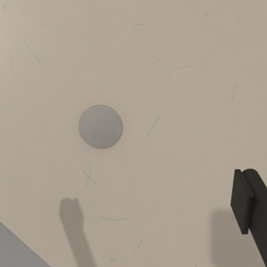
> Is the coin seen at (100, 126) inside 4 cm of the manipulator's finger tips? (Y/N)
N
